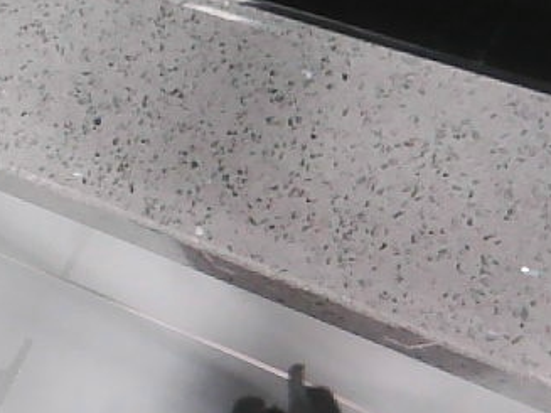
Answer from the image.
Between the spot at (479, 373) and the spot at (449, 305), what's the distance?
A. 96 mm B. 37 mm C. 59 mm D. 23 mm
D
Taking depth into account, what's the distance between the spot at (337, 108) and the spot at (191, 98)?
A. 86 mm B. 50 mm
B
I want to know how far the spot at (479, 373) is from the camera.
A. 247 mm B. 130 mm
A
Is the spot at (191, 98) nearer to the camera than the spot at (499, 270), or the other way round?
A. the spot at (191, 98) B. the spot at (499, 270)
B
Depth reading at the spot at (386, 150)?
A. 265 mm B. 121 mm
A
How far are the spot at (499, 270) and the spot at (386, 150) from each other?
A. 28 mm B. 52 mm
B
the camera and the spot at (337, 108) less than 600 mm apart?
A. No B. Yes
B
